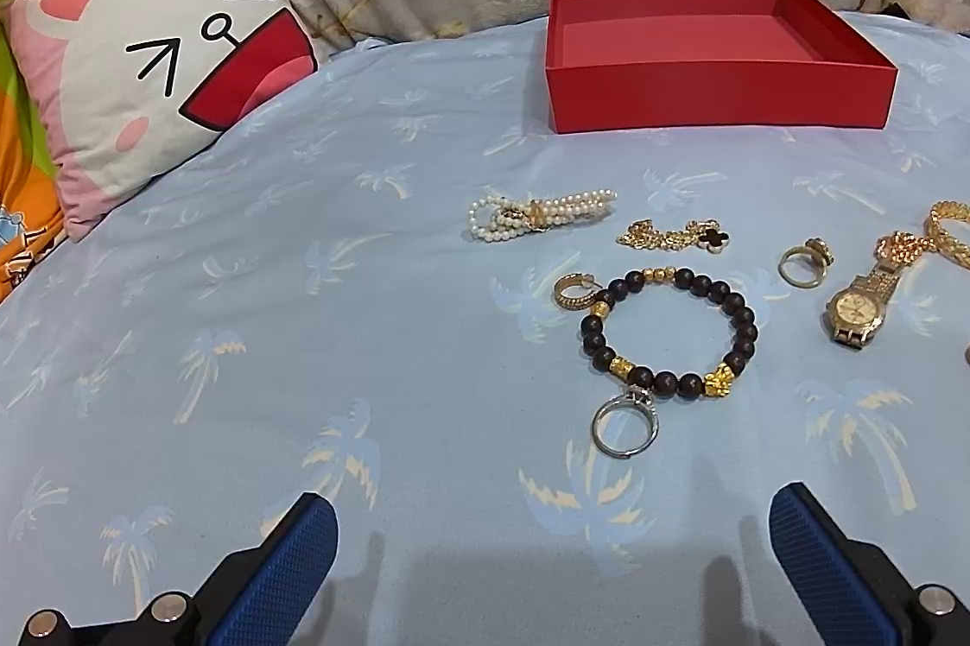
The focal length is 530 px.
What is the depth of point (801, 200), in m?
0.247
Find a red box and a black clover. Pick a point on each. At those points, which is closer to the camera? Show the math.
Red box: at (713, 96), depth ~ 30.4 cm
Black clover: at (679, 236), depth ~ 23.2 cm
Depths: 23.2 < 30.4
Closer: black clover
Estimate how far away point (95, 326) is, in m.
0.245
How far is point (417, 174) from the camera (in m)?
0.314
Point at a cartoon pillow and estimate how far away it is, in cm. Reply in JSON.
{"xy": [152, 61], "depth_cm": 37.3}
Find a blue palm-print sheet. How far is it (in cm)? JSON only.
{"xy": [204, 260], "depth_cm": 27.5}
